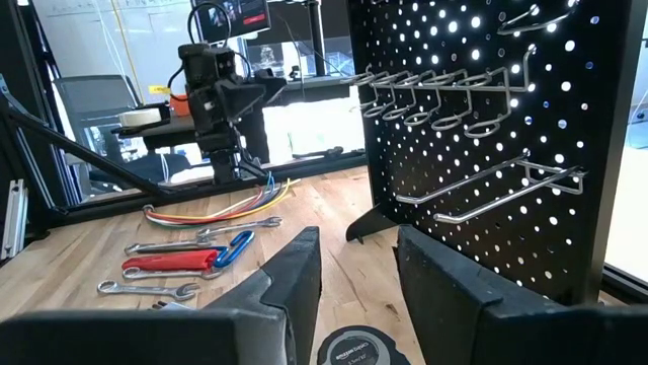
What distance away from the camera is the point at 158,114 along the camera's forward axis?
40.91 inches

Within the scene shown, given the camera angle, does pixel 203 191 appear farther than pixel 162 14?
No

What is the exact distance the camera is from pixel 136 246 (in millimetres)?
529

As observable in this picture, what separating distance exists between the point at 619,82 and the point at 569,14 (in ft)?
0.166

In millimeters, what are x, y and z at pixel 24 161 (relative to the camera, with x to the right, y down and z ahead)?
(-565, -42, 602)

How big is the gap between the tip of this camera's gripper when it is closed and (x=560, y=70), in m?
0.196

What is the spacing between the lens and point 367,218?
47.0 cm

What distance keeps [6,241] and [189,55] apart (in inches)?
17.65

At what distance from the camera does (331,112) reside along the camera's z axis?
44.91 inches

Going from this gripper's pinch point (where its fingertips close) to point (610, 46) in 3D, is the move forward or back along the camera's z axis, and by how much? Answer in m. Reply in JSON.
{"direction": "forward", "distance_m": 0.075}

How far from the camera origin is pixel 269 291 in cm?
6.4

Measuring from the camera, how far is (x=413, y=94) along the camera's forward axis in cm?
35.4

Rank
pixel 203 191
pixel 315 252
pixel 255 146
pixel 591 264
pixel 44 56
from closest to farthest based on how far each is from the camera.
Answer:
pixel 315 252 < pixel 591 264 < pixel 203 191 < pixel 255 146 < pixel 44 56

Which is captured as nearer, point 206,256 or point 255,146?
point 206,256

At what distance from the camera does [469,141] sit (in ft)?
1.004

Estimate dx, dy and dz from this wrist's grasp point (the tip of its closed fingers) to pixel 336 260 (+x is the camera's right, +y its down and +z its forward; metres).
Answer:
(-0.002, 0.081, 0.323)

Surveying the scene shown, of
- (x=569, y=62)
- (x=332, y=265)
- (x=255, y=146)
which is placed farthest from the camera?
(x=255, y=146)

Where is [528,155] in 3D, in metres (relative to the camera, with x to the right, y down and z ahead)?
(0.153, -0.022, 0.252)

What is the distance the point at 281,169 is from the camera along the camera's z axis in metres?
0.806

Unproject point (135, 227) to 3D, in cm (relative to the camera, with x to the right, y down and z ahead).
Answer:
(-36.2, 8.0, 60.6)

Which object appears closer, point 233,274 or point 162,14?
point 233,274

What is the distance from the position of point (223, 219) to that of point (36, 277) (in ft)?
0.892

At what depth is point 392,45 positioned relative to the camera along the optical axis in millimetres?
369

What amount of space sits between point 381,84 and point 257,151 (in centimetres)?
76.8

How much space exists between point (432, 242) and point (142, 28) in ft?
9.501

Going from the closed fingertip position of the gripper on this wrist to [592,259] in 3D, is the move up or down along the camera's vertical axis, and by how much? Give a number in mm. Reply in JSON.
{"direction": "down", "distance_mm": 33}

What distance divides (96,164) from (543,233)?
73.9 cm
